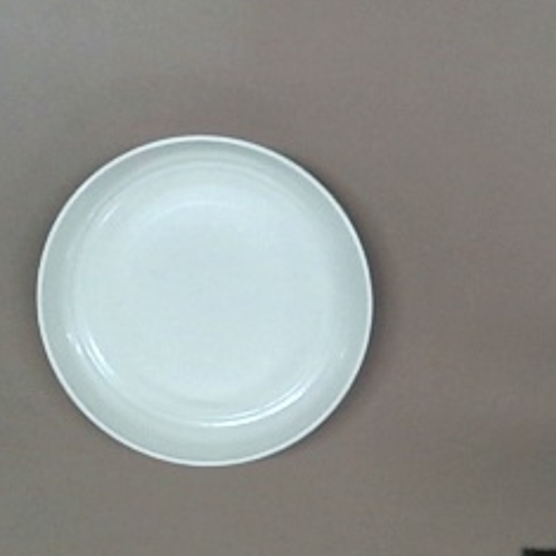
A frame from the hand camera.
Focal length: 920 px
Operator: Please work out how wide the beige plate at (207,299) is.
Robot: 200 millimetres
